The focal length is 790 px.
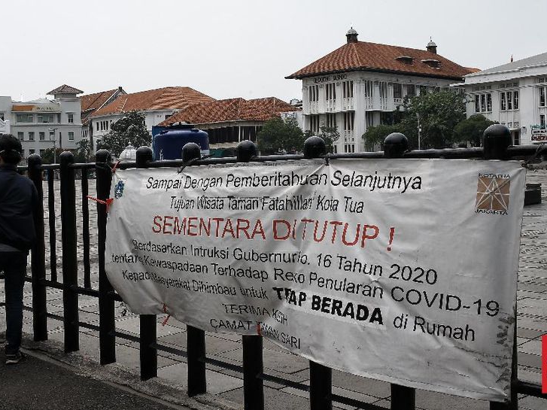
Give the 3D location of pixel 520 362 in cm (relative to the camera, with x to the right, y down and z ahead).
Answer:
(182, 117, 589)

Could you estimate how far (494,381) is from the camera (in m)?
3.29

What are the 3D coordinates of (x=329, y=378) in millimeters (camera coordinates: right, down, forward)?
(310, 951, 4346)

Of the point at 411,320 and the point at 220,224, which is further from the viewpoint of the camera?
the point at 220,224

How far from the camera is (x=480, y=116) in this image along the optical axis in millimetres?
79782

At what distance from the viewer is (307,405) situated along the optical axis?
16.2 feet

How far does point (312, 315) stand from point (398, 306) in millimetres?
597

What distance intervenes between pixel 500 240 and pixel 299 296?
1.25 meters

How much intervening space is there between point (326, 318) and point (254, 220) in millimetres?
756

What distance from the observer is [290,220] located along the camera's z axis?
13.8 ft

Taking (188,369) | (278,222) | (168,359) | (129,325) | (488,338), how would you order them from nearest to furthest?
1. (488,338)
2. (278,222)
3. (188,369)
4. (168,359)
5. (129,325)

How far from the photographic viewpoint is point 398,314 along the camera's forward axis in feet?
11.8

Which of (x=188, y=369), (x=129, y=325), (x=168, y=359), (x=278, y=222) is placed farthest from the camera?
(x=129, y=325)

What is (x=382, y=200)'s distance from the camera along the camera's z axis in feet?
12.1

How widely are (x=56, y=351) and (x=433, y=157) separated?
158 inches

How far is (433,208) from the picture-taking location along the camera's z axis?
3444 mm

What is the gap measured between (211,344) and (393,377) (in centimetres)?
317

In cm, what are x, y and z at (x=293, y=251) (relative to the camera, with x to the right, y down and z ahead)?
(11, 25, 416)

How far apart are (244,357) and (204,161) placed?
124 centimetres

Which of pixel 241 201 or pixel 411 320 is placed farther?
pixel 241 201

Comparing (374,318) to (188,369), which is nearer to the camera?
(374,318)

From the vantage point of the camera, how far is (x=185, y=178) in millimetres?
5006

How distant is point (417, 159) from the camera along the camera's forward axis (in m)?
3.56
